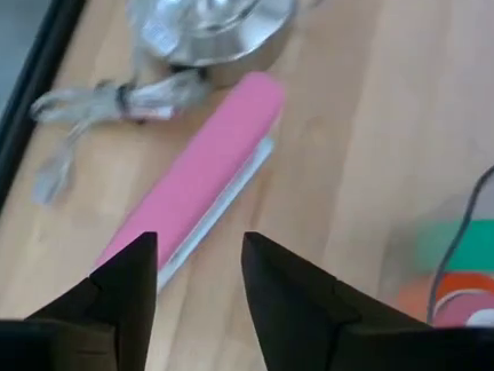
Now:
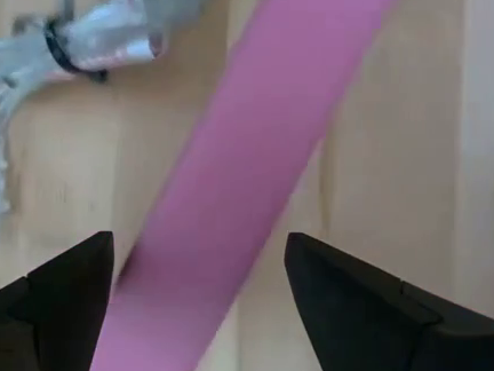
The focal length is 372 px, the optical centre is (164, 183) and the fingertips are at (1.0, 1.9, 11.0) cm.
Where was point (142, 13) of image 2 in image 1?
[172, 94]
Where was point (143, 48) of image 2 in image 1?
[167, 112]
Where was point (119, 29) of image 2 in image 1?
[157, 99]
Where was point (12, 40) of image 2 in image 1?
[94, 92]
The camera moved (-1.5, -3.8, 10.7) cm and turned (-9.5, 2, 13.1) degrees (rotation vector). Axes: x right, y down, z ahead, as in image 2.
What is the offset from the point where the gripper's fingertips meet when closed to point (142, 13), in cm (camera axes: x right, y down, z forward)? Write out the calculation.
Match in image 1: (172, 94)
Lens distortion: small, but the point shifts too little to triangulate reliably
Depth ~ 13.7 cm
Right of the camera = (x - centre x) * depth / focal length = (142 - 164) * 13.7 / 372 = -0.8 cm
Down from the camera = (y - centre y) * depth / focal length = (13 - 183) * 13.7 / 372 = -6.3 cm
From the fingertips = (right, down, depth) - fingertips = (-0.8, -6.3, 13.7) - (1.0, 1.9, 11.0) = (-1.8, -8.2, 2.7) cm
Would closing now pinch that exact spot? no
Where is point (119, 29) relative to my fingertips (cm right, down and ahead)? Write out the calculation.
Match in image 1: (157, 99)
Lens distortion: small
With the camera's turn undone = (157, 99) rotated by (9.5, -2, -13.1) degrees = (116, 37)
Parallax in y = 37 - 29 = 8 px, too small to triangulate
Depth ~ 14.0 cm
Right of the camera = (x - centre x) * depth / focal length = (119 - 164) * 14.0 / 372 = -1.7 cm
Down from the camera = (y - centre y) * depth / focal length = (29 - 183) * 14.0 / 372 = -5.8 cm
From the fingertips = (right, down, depth) - fingertips = (-1.7, -5.8, 14.0) - (1.0, 1.9, 11.0) = (-2.7, -7.7, 3.0) cm
Would closing now pinch that exact spot? no
